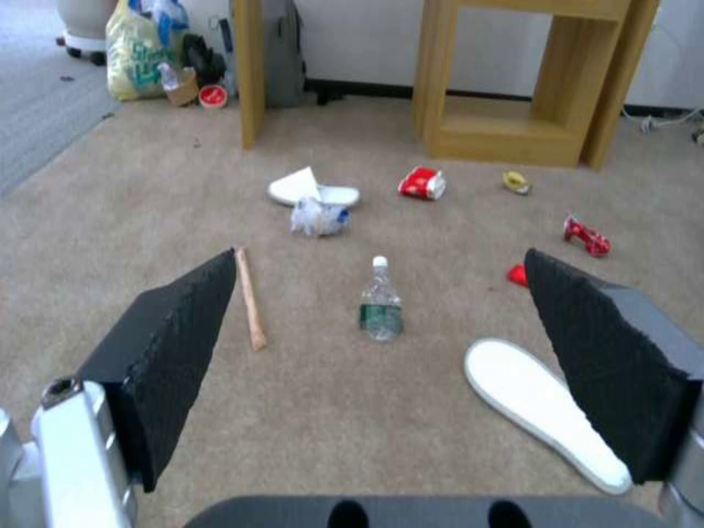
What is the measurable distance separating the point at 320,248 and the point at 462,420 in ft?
1.49

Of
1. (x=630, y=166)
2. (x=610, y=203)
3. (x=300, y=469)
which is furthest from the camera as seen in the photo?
(x=630, y=166)

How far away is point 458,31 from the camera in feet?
5.62

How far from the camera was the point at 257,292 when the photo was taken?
751 millimetres

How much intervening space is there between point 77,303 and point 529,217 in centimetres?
115.8

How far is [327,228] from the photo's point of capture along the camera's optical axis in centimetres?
88.6

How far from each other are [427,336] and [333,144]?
81.4 centimetres

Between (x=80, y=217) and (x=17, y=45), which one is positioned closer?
(x=80, y=217)

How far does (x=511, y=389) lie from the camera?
591mm

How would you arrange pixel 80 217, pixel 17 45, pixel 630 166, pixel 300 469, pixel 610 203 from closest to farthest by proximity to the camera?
pixel 300 469 < pixel 80 217 < pixel 610 203 < pixel 630 166 < pixel 17 45

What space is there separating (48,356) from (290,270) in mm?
448

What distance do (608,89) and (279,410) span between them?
1443 millimetres

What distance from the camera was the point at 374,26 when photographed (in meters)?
1.70

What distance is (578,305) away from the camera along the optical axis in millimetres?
102

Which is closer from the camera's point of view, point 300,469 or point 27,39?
point 300,469

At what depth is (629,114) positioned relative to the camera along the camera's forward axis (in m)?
1.98

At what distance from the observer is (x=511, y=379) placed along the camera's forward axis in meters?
0.60

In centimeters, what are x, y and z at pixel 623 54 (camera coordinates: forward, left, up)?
(121.9, -95.1, 54.8)

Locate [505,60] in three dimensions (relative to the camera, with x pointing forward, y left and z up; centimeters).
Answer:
(177.7, -77.9, 77.4)

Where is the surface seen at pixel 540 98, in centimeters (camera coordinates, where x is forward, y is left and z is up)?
(155.7, -84.0, 55.1)

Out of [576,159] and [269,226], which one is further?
[576,159]

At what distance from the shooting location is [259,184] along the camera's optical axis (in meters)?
1.09

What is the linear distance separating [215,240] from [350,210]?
1.210 feet
